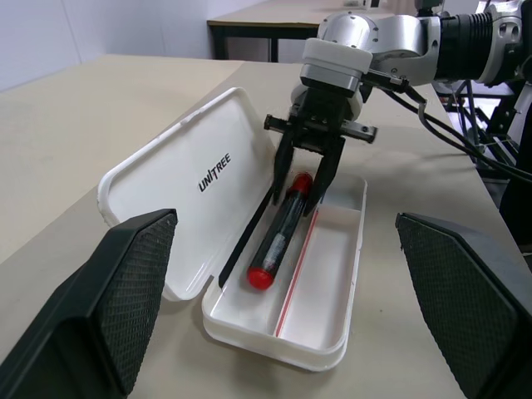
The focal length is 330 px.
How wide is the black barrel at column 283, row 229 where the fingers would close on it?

18 mm

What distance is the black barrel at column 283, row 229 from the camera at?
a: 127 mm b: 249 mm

b

